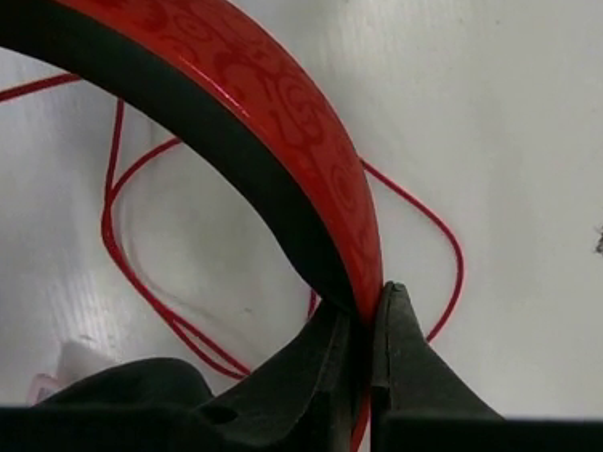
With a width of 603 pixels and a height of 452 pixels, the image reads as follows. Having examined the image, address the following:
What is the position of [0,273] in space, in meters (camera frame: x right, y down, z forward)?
(-0.143, 0.023, 0.325)

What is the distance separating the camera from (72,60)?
0.350 ft

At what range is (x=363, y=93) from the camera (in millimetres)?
301

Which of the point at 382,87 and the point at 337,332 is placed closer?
the point at 337,332

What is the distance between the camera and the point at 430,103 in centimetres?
30.1

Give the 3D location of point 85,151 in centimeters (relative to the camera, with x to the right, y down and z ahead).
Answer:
(-10.0, -3.5, 31.0)

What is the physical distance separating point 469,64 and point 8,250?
0.239 m

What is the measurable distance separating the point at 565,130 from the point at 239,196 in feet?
0.544

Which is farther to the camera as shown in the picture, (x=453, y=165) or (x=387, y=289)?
(x=453, y=165)

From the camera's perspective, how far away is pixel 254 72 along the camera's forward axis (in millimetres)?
114

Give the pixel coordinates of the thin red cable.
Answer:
[459,263]

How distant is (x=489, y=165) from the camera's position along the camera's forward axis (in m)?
0.308

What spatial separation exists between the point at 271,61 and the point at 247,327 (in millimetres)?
226

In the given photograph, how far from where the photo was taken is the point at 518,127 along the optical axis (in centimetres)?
30.3

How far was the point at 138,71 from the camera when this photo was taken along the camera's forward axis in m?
0.105

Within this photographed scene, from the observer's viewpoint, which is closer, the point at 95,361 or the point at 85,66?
the point at 85,66

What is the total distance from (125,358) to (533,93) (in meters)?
0.244

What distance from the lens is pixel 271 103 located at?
0.113 meters
